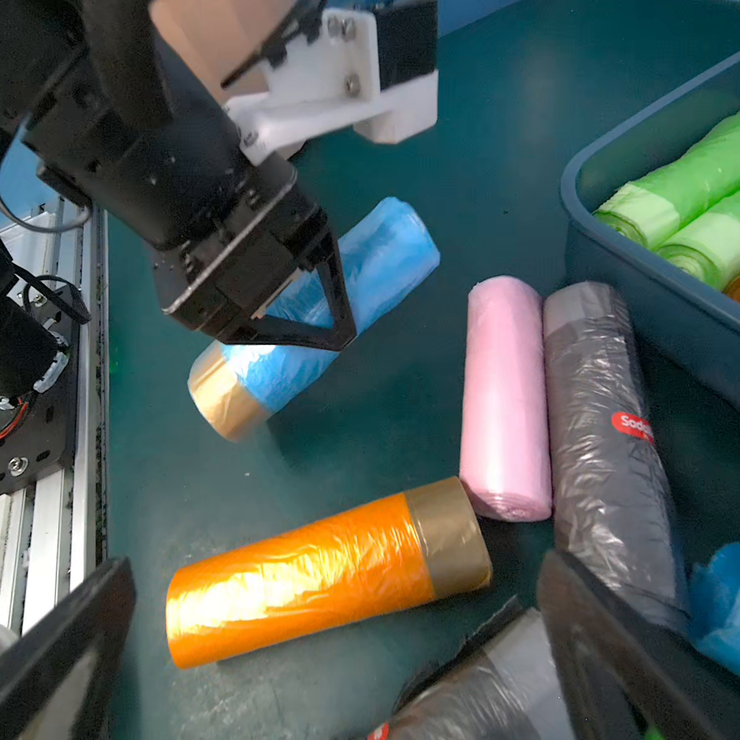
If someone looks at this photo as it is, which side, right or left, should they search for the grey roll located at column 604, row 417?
right
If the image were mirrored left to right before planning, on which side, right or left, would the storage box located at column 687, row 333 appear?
left
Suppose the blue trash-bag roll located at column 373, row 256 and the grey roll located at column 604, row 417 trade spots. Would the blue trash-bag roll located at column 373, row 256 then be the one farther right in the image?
yes
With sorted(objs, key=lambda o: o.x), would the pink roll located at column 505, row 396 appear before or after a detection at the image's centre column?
after
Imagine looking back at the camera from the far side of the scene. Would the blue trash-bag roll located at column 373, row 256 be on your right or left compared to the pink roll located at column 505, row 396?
right
